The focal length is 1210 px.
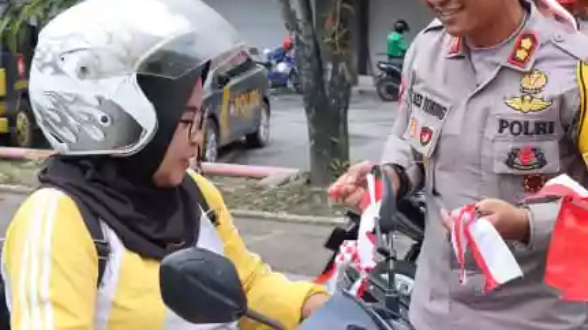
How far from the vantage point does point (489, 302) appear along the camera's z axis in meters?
2.88

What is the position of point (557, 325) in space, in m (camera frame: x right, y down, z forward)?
(0.63, 0.38, 2.88)

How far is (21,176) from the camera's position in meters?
11.1

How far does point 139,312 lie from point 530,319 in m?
1.12

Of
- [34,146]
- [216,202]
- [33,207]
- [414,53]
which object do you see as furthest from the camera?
[34,146]

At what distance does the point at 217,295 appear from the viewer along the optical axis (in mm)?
1826

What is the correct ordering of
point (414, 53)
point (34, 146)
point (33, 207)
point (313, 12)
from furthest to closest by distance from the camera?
point (34, 146) → point (313, 12) → point (414, 53) → point (33, 207)

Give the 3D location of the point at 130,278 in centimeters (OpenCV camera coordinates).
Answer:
(-28, 20, 212)

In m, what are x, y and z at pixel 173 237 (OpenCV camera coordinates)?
(-0.22, 0.13, 2.22)

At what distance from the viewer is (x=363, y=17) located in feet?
80.7

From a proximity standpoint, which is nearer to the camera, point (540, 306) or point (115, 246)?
point (115, 246)

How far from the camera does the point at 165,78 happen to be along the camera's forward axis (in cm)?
209

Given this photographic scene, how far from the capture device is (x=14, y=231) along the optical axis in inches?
81.4

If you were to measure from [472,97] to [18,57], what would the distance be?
10.8m

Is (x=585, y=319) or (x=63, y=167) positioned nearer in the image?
(x=63, y=167)

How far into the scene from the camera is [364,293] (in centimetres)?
384

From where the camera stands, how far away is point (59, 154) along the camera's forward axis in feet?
7.23

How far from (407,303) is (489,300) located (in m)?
0.88

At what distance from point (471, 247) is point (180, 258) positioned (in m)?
0.70

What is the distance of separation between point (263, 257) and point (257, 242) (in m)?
0.46

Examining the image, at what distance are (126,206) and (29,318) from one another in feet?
0.92

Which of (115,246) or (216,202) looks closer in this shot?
(115,246)

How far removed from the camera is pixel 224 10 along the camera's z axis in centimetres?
2574
